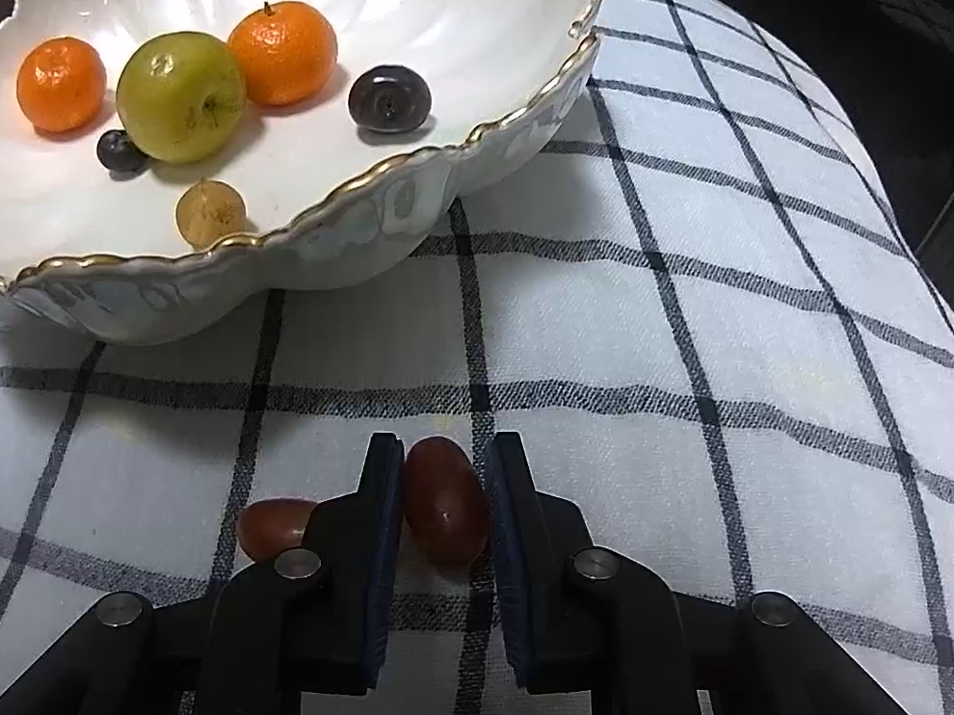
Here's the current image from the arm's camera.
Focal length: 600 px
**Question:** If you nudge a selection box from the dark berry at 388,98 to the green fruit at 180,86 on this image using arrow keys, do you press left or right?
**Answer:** Left.

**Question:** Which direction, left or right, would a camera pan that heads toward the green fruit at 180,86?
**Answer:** Left.

